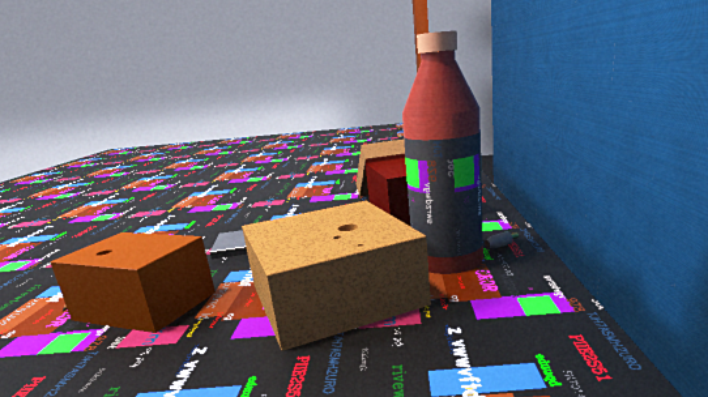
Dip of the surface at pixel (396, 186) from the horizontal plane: 90 deg
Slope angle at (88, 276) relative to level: 90 deg
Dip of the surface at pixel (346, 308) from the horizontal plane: 90 deg
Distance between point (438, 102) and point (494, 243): 14.3 centimeters
